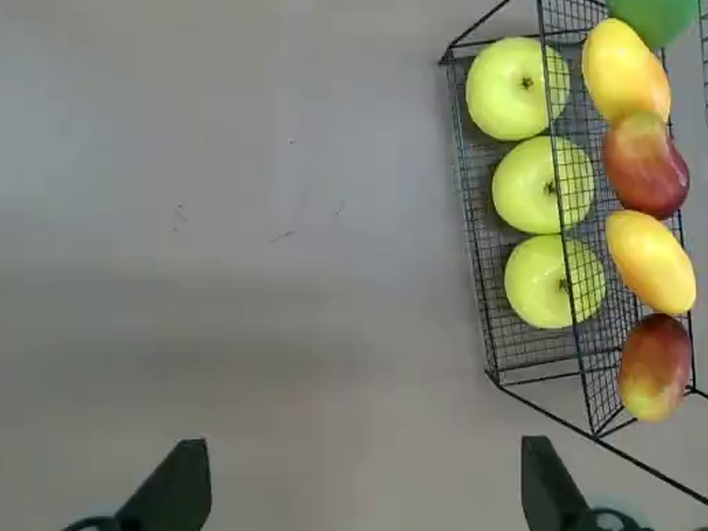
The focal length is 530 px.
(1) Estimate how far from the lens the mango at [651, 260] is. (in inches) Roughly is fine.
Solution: 18 in
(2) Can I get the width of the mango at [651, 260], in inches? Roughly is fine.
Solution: 2 in
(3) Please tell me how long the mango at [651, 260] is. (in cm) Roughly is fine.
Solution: 11 cm
